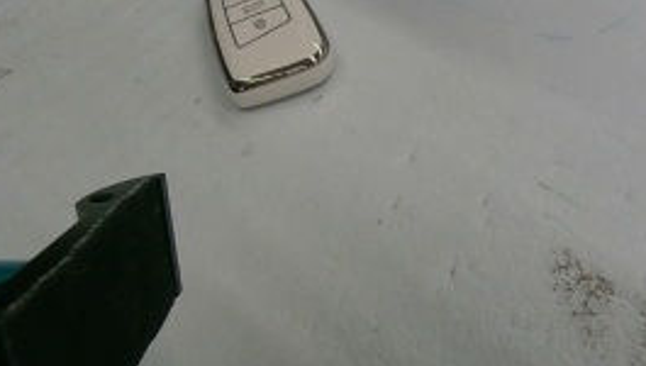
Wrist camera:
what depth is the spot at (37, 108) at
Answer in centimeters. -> Approximately 20.4 cm.
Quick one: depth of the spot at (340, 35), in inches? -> 8.3 in from the camera.
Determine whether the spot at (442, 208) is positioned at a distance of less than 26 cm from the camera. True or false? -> true
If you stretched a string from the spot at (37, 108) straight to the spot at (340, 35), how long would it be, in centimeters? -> Close to 11.7 cm.
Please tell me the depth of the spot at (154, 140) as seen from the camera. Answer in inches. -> The camera is 7.5 in from the spot at (154, 140).
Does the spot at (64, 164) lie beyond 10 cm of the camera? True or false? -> true
